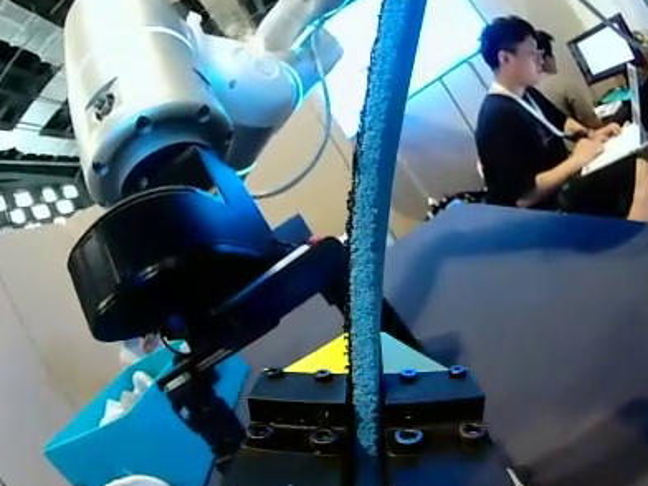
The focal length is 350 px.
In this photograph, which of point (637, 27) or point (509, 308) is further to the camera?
point (637, 27)

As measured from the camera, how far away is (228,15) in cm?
448.2

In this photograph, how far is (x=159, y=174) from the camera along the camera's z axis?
16.1 centimetres

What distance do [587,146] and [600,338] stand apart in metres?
1.081

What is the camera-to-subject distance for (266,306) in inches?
6.29

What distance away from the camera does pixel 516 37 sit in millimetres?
971

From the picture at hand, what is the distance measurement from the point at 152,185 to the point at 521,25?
4.529 ft

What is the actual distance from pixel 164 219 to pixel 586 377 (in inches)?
11.55

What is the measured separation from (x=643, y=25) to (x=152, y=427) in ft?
10.227

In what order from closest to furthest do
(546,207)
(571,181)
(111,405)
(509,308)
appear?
(509,308)
(111,405)
(571,181)
(546,207)

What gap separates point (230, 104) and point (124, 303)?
0.205m

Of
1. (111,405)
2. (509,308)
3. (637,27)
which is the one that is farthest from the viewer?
(637,27)

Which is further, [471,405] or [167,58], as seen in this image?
[167,58]

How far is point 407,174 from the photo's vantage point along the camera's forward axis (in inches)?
84.08

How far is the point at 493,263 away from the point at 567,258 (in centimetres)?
14.0

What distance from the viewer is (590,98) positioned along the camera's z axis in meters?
1.795

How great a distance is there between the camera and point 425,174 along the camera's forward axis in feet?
6.877

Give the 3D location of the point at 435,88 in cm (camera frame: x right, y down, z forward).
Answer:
(67.5, -94.6, 192.0)

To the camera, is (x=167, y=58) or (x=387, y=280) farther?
(x=387, y=280)

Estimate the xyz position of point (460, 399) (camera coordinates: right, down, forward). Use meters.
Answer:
(0.031, 0.038, 0.073)

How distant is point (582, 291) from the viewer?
28.8cm

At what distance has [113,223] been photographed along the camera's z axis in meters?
0.095

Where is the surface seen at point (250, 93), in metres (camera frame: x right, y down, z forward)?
(-0.064, -0.121, 0.266)
